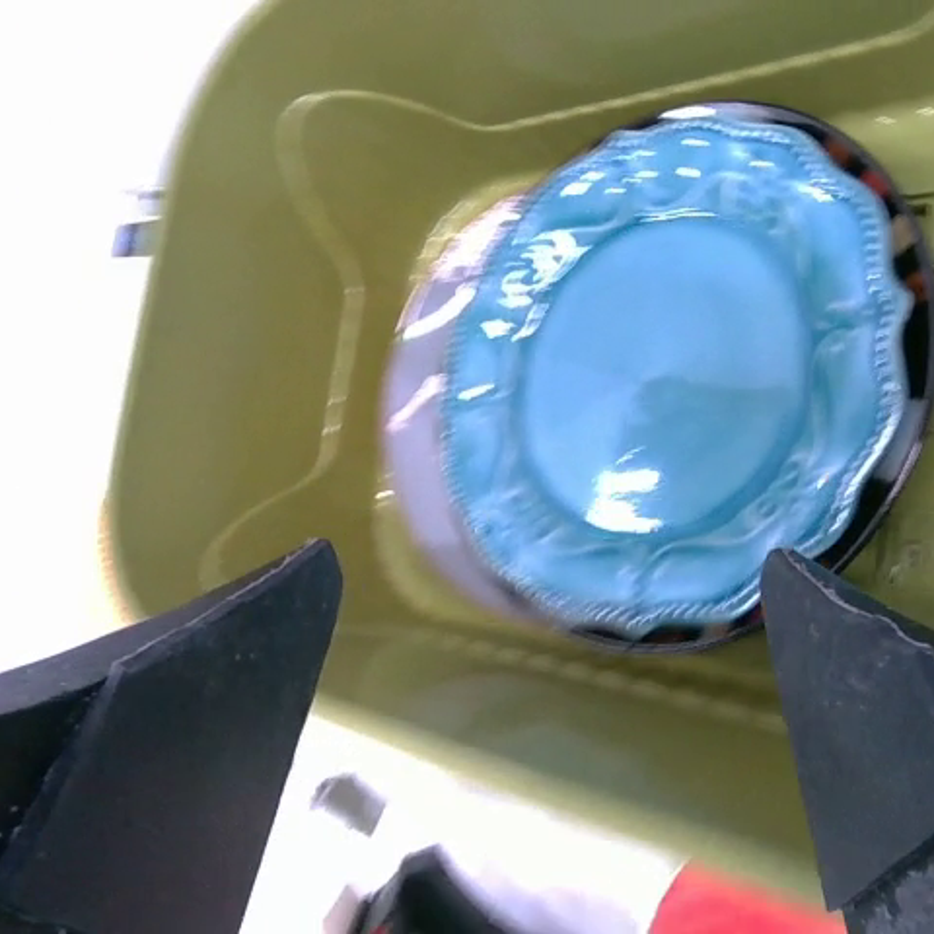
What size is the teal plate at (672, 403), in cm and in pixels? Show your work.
True size ≈ 20.4 cm
Edge pixels: (555, 617), (797, 132)
Apparent size = sqrt((797 - 555)^2 + (617 - 132)^2) = 542 px
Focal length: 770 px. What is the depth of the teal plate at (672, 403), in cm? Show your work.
Distance from the camera = focal length * true size / apparent size = 770 * 20.4 / 542 = 29.0 cm
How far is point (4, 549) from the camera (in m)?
0.694
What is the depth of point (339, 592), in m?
0.151
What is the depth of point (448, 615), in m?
0.376
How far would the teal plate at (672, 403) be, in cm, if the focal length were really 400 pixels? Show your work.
Distance from the camera = focal length * true size / apparent size = 400 * 20.4 / 542 = 15.1 cm
